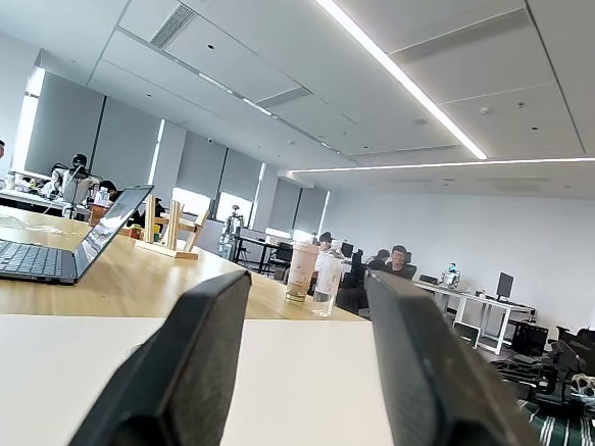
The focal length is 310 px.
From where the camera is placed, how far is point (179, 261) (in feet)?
3.26

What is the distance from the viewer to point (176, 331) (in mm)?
62

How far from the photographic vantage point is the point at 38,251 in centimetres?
62.8

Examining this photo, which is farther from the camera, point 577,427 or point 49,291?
point 49,291

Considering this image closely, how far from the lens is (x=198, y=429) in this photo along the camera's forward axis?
60mm

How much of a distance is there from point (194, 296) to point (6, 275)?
0.58m

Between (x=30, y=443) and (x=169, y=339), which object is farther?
(x=30, y=443)

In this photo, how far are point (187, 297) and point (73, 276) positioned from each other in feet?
1.94

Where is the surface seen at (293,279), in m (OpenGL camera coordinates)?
(-0.012, -0.165, -0.892)

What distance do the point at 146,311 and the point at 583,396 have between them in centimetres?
57.4

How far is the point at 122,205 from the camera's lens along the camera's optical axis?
750 millimetres

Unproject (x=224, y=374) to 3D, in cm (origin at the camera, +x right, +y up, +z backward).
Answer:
(-1.8, -3.8, -7.5)

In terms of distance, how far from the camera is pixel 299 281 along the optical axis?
34.79 inches

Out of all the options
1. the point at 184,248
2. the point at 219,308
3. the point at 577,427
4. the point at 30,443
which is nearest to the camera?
the point at 219,308

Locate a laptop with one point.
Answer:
(56,253)

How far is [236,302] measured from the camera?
8.5 cm

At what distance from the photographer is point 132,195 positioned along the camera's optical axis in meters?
0.77

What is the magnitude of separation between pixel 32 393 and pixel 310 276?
2.306 ft
